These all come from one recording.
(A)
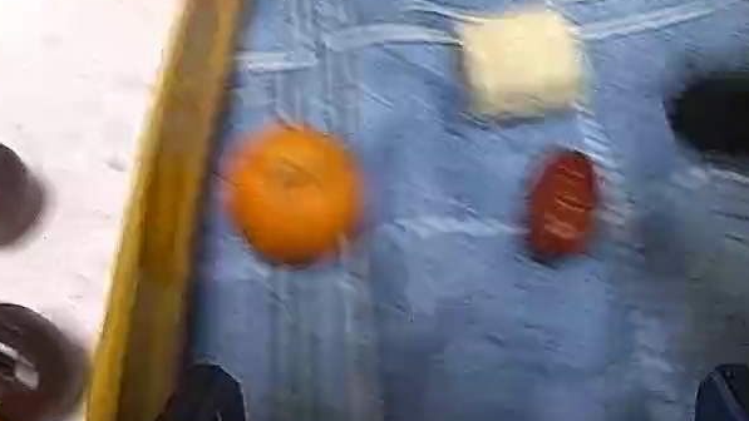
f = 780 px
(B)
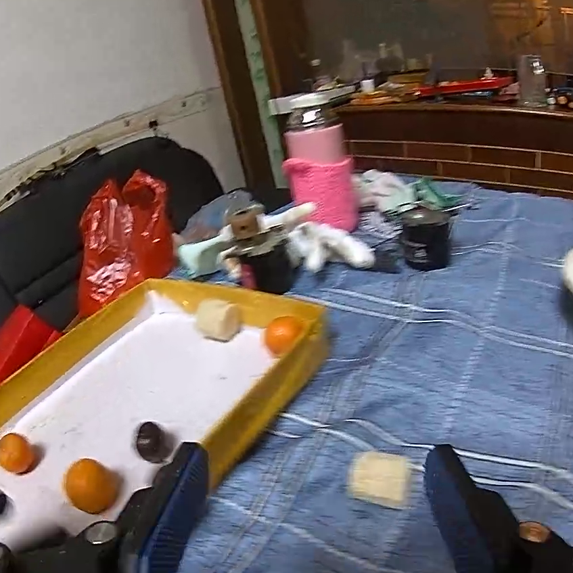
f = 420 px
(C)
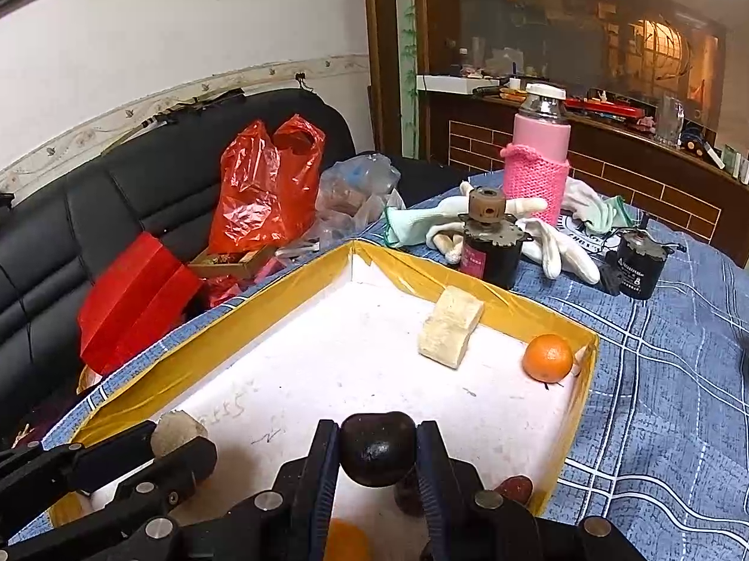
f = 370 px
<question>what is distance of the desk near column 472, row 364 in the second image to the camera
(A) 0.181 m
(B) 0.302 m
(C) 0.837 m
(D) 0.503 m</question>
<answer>(B) 0.302 m</answer>
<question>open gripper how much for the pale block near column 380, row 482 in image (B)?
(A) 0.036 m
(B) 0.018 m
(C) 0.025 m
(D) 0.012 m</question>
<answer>(A) 0.036 m</answer>
